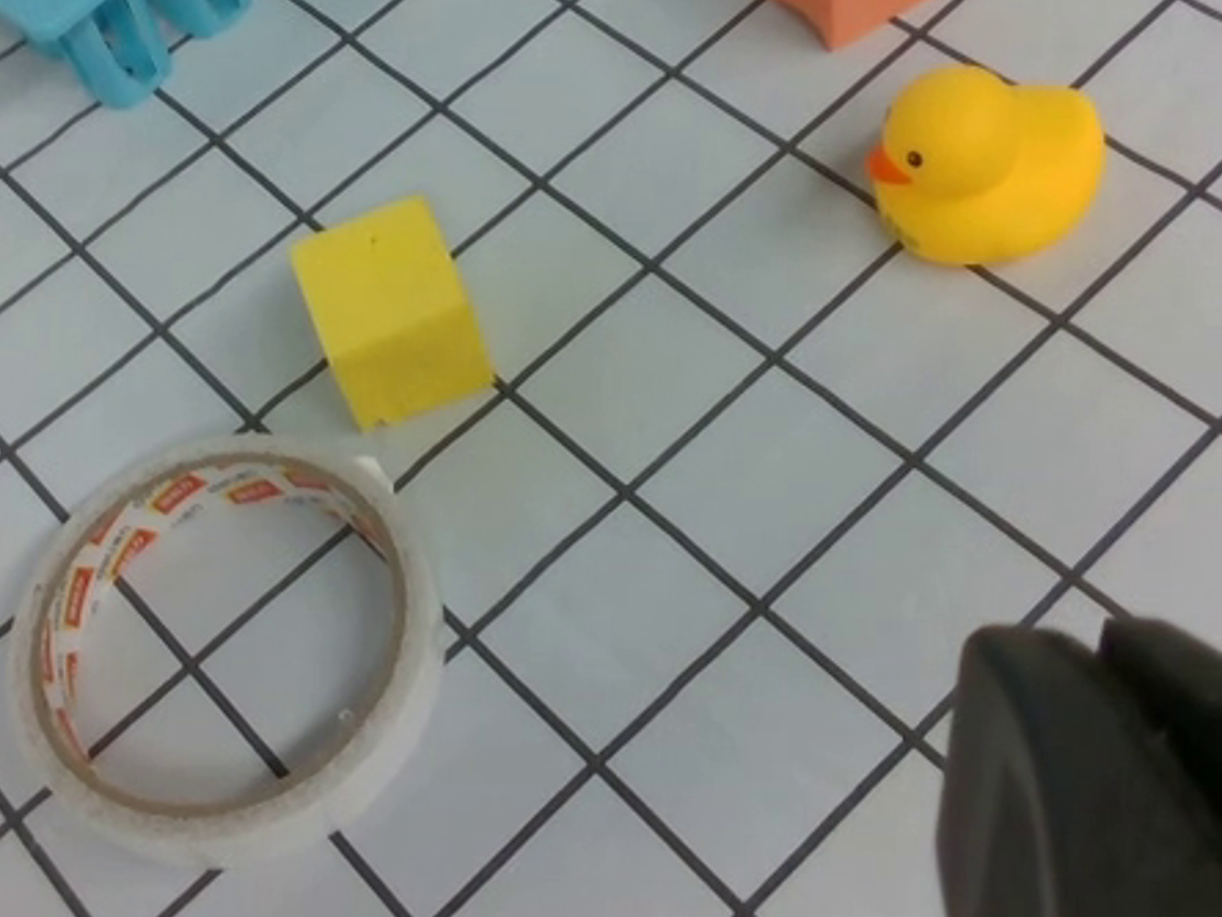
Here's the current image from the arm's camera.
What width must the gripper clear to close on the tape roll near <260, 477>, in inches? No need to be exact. 4in wide.
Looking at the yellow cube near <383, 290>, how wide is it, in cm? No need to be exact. The yellow cube near <383, 290>: about 3cm.
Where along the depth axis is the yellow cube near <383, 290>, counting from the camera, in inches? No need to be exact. Somewhere near 15in.
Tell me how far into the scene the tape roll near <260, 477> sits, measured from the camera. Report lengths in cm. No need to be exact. Maybe 38cm.
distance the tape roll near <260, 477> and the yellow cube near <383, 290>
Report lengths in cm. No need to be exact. Estimated: 5cm.
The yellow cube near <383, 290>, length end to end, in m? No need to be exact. Approximately 0.05m.
